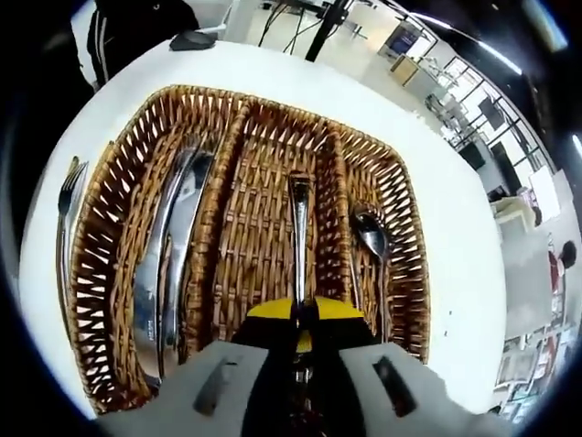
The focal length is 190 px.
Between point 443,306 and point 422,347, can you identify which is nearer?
point 422,347

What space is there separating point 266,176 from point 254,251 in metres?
0.067

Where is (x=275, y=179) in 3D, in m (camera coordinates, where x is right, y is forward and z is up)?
(-0.013, 0.168, 0.035)

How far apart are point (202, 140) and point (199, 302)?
0.143 meters

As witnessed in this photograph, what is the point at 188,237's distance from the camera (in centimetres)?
12.6

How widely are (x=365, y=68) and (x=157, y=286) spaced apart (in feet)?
14.496

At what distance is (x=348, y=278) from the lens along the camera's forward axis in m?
0.110

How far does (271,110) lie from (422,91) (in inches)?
200.53

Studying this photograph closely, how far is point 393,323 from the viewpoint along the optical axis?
143mm

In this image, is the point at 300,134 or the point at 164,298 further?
the point at 300,134

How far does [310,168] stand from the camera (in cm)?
18.4

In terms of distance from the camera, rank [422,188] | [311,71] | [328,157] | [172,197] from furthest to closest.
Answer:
1. [311,71]
2. [422,188]
3. [328,157]
4. [172,197]

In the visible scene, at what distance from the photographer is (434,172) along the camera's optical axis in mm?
299

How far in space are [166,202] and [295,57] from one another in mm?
392

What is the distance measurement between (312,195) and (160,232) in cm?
13.2

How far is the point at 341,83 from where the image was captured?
30.9 centimetres

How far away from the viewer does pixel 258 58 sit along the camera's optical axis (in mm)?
266

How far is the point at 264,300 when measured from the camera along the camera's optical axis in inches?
5.08

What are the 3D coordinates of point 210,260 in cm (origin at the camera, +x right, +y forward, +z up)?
(-4.9, 10.8, -2.6)

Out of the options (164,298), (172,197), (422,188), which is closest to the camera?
(164,298)

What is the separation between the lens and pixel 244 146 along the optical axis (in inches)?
6.68

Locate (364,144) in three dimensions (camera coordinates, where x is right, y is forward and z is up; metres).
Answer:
(0.073, 0.173, 0.074)
